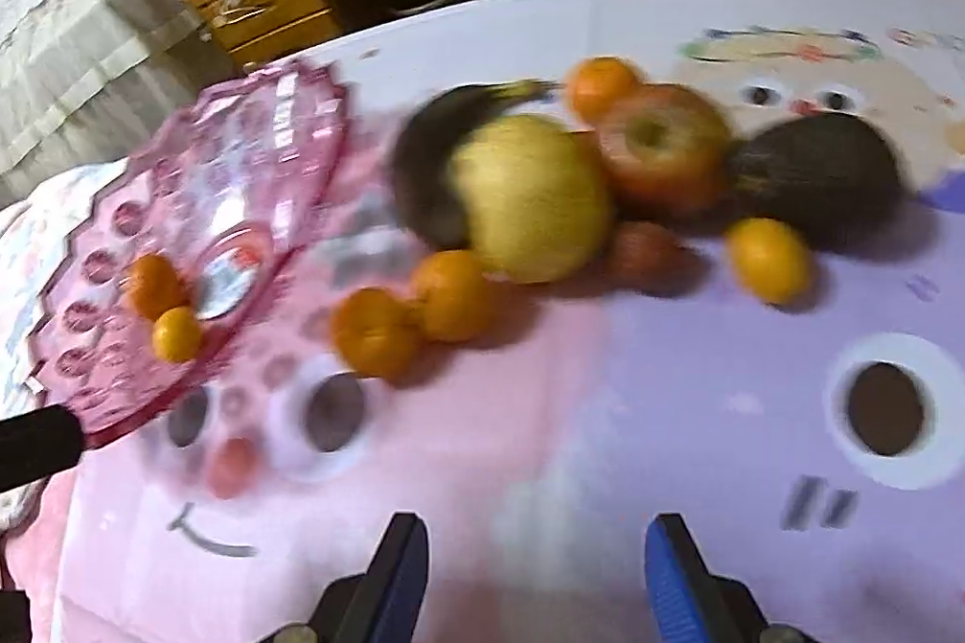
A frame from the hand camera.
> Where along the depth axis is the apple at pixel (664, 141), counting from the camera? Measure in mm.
229 millimeters
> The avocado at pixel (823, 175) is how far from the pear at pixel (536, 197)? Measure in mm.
116 millimeters
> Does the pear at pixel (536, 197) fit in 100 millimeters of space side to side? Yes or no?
yes
